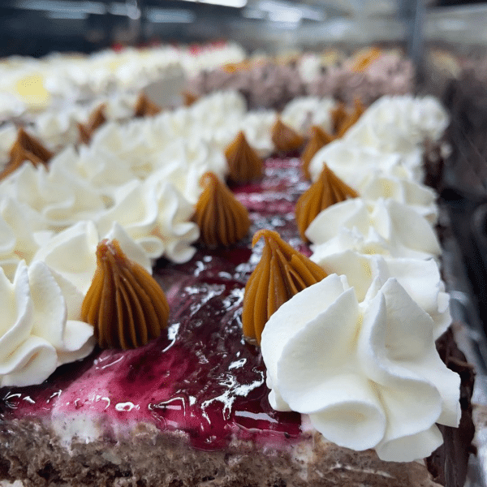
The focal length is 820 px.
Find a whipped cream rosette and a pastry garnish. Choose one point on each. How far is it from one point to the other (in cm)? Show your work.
Whipped cream rosette: at (361, 368), depth ≈ 18.2 cm
Pastry garnish: at (274, 282), depth ≈ 19.3 cm
Difference in the image plane ≈ 2.7 cm
Depth difference = 19.3 - 18.2 = 1.1 cm
Distance = sqrt(difference in the image plane^2 + depth difference^2) = sqrt(2.7^2 + 1.1^2) = 2.9 cm
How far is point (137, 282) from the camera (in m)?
0.198
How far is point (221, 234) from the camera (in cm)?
23.1
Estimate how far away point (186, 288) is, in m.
0.214
